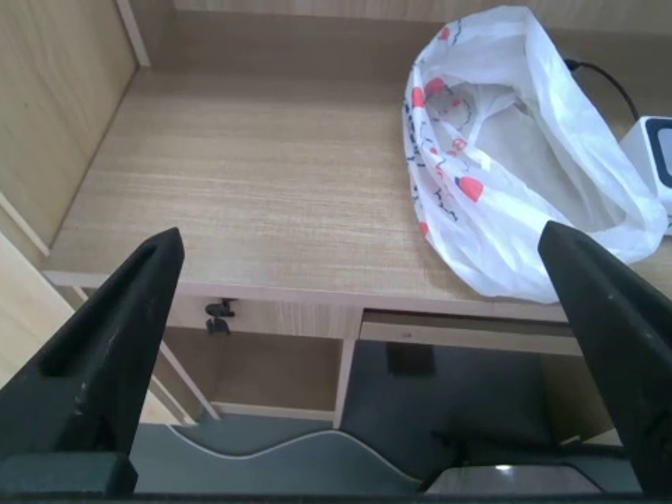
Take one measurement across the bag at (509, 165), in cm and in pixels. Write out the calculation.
Real size ≈ 21.9 cm
Endpoints: (420, 226), (594, 109)
Size in pixels = √((594 − 420)² + (226 − 109)²) = 210 px
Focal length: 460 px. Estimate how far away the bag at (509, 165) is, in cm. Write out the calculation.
Distance = focal length × real size / size in pixels = 460 × 21.9 / 210 = 48.0 cm
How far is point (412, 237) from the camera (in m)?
0.468
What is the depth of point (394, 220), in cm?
47.8
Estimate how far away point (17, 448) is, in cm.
6.7
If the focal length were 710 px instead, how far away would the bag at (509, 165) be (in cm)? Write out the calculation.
Distance = focal length × real size / size in pixels = 710 × 21.9 / 210 = 74.0 cm
